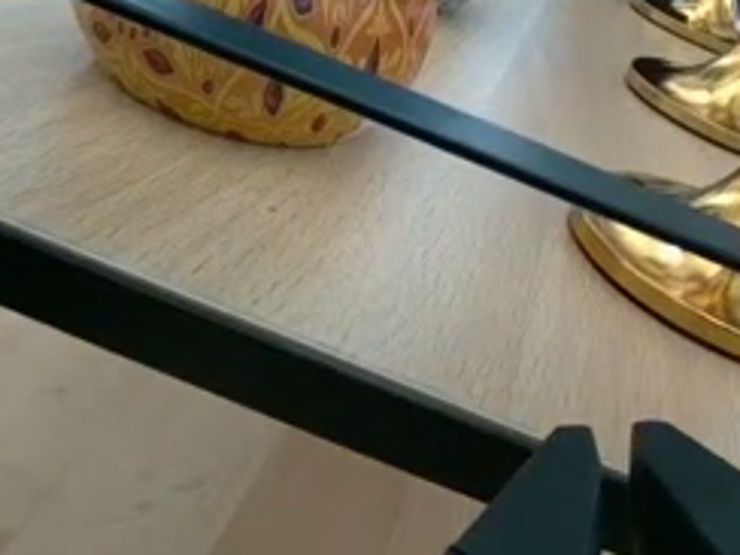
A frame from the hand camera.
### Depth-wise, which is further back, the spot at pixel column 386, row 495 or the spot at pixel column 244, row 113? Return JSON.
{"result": "spot at pixel column 386, row 495"}

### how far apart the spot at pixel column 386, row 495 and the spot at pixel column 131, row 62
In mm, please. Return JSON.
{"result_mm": 196}

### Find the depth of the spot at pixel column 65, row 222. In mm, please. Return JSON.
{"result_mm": 134}

